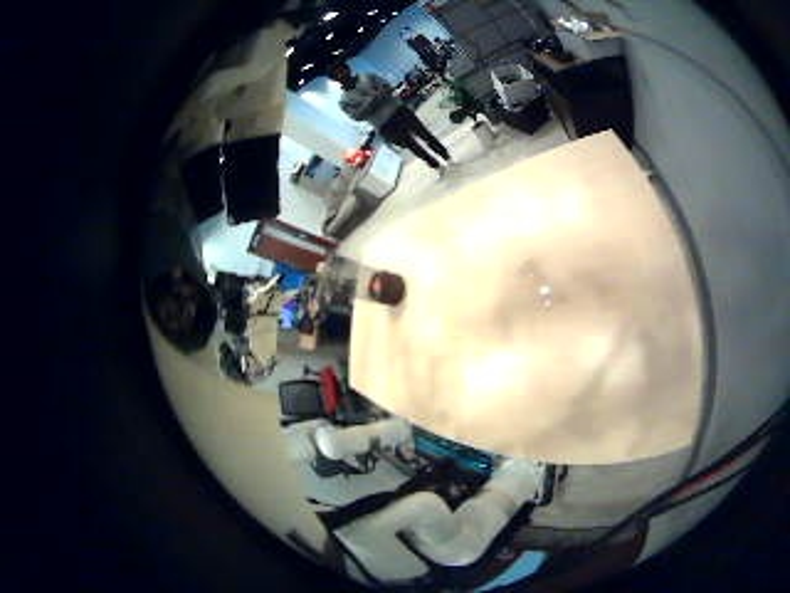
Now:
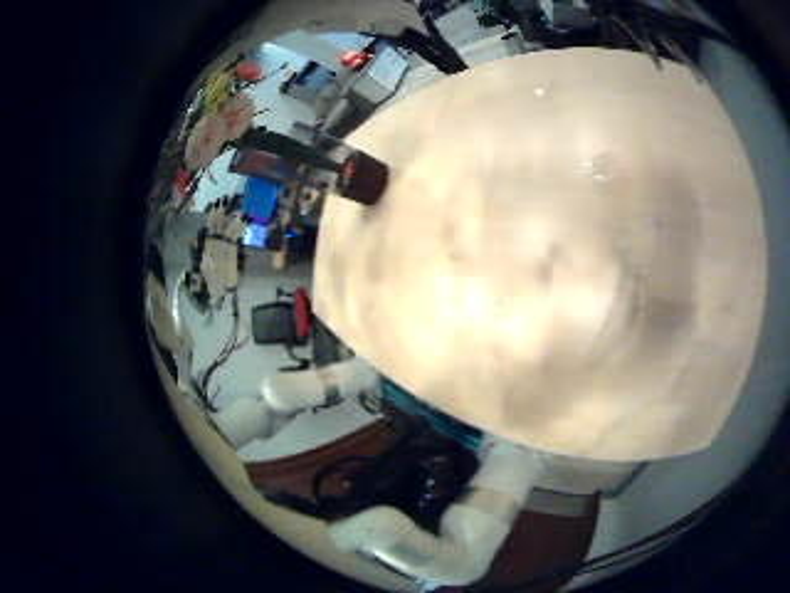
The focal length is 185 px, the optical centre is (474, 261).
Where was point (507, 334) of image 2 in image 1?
[488, 381]
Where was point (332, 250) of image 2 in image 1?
[365, 340]
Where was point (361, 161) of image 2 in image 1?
[386, 279]
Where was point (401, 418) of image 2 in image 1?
[431, 462]
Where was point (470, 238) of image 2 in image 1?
[460, 327]
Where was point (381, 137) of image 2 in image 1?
[395, 251]
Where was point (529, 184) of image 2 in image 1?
[487, 290]
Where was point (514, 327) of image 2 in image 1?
[491, 376]
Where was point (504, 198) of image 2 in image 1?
[475, 301]
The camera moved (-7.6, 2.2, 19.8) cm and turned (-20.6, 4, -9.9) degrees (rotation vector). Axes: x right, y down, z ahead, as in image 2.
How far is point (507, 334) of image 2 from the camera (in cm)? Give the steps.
Same point in image 1: (488, 381)
Lens distortion: too large to triangulate
Estimated depth ≈ 23.8 cm
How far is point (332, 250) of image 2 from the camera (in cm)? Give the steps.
Same point in image 1: (365, 340)
Lens distortion: too large to triangulate
Estimated depth ≈ 51.1 cm
